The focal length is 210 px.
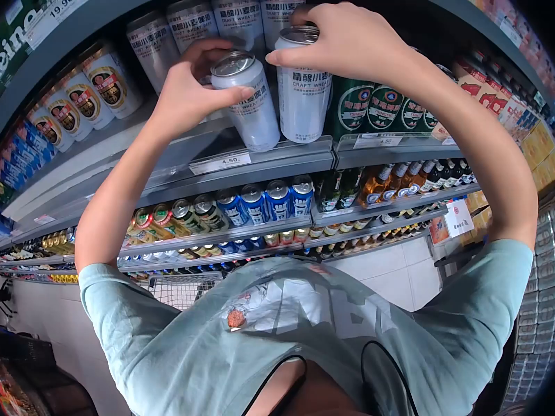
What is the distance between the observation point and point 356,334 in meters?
0.200

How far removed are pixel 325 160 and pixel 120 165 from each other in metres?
0.317

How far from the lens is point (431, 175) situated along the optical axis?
0.590 meters

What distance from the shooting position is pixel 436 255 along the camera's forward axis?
133.7cm

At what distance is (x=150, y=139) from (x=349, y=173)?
0.454m

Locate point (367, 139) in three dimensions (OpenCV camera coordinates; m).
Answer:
(0.157, -0.119, 0.332)

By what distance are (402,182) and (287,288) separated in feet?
1.728

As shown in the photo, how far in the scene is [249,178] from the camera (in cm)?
36.3

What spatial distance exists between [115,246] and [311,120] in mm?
329

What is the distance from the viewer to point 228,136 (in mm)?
396

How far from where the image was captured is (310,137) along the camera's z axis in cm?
28.9

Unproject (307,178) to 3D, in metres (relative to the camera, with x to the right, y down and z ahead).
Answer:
(0.077, -0.075, 0.543)

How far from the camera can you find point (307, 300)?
0.912ft

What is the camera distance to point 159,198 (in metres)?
0.346

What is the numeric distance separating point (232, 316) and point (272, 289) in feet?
0.278

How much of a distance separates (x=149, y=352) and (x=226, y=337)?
0.319 ft

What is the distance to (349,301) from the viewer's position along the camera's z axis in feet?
0.900

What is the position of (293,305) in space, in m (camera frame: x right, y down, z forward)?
(0.023, 0.136, 0.275)
